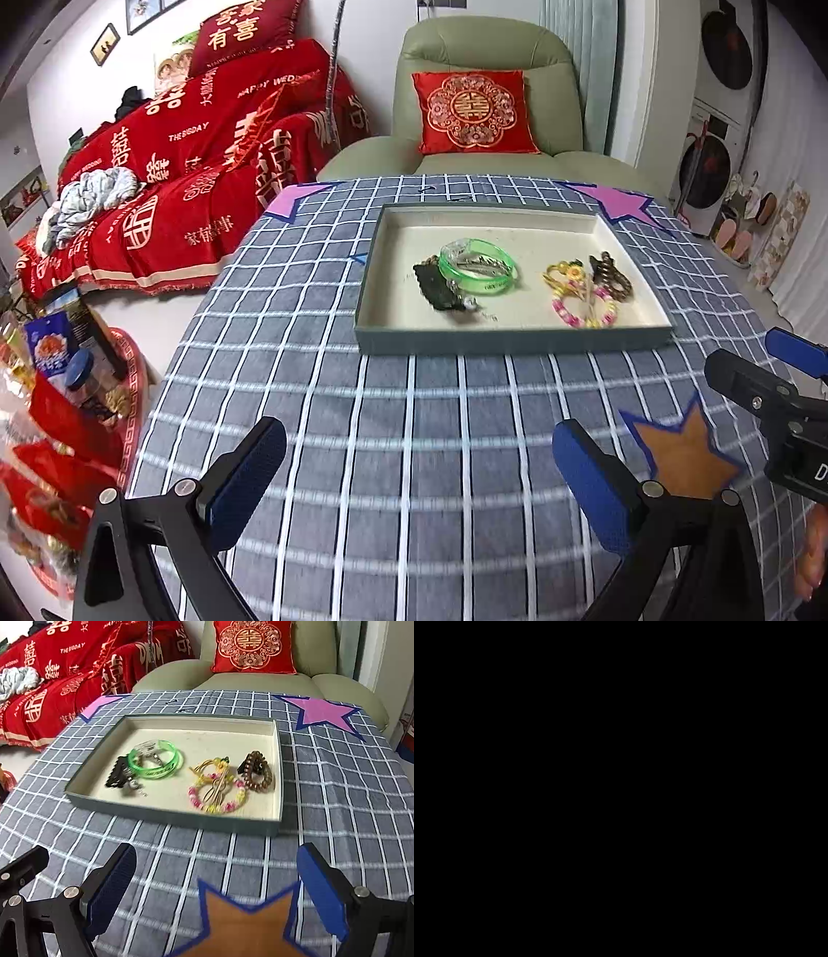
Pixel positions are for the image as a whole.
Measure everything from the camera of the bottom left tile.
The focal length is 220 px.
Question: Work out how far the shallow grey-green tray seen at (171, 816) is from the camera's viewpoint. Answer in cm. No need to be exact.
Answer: Depth: 25 centimetres.

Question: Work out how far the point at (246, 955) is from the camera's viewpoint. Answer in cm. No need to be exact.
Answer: Depth: 16 centimetres.

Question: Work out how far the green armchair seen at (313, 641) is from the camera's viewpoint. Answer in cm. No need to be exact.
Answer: Depth: 89 centimetres.

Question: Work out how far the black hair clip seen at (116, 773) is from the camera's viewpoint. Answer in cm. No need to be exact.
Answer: Depth: 32 centimetres.

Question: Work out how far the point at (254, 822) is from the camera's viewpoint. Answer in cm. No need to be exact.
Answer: Depth: 23 centimetres.

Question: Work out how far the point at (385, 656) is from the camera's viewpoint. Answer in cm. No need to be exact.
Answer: Depth: 70 centimetres.

